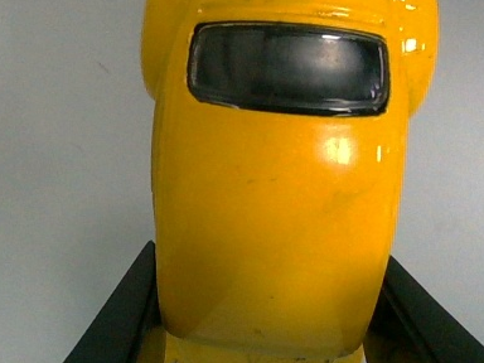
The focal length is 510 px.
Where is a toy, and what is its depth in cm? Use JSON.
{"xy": [289, 33], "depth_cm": 6.9}
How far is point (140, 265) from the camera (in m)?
0.08
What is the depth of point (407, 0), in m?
0.08
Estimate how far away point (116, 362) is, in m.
0.07
